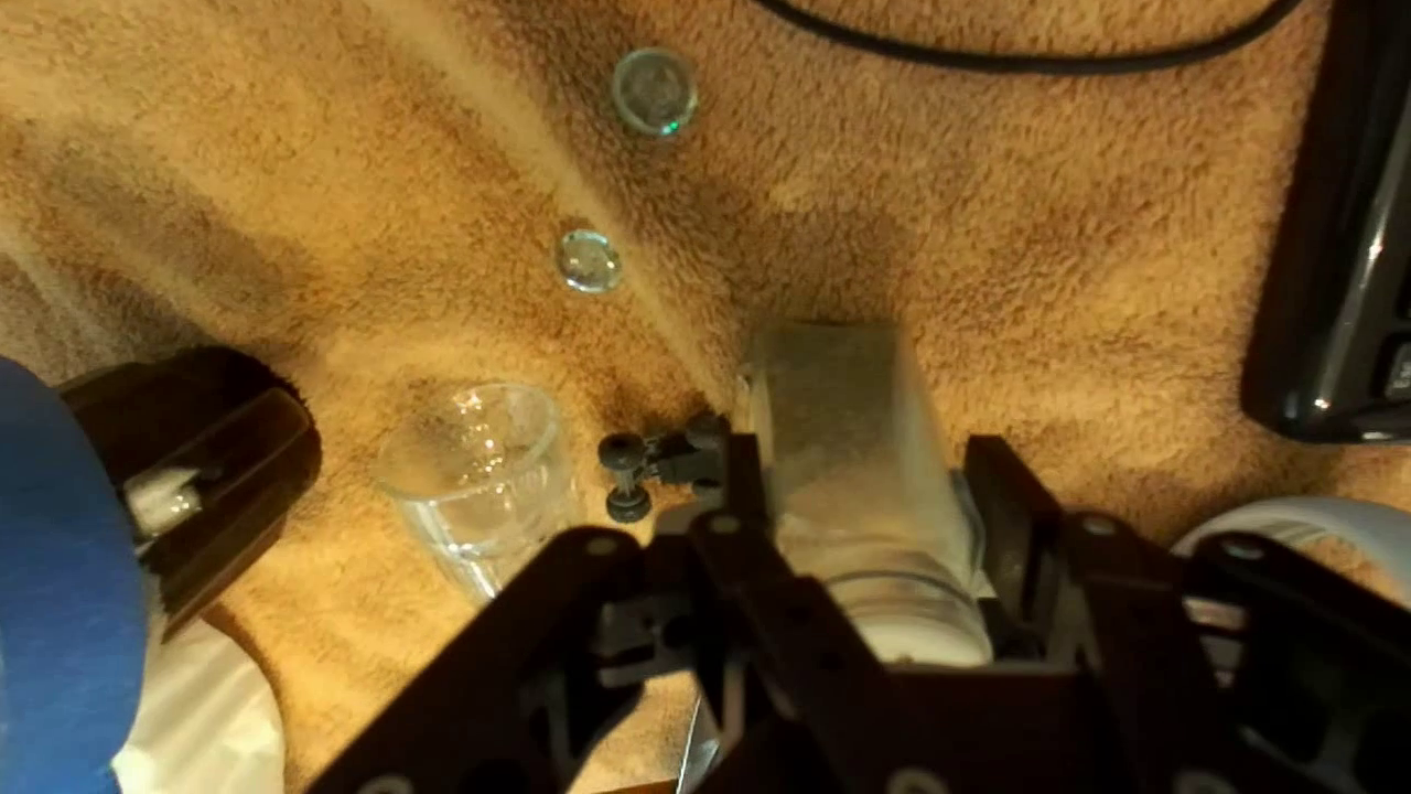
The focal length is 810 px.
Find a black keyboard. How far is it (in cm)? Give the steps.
Position in the image: (1325, 389)
Edges: (1326, 50), (1326, 441)
Apparent size = 441 - 50 = 391 px
Real size: about 8.9 cm
Depth = focal length * real size / apparent size = 810 * 8.9 / 391 = 18.4 cm
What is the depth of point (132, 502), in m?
0.18
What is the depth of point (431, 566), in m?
0.28
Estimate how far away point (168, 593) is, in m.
0.20
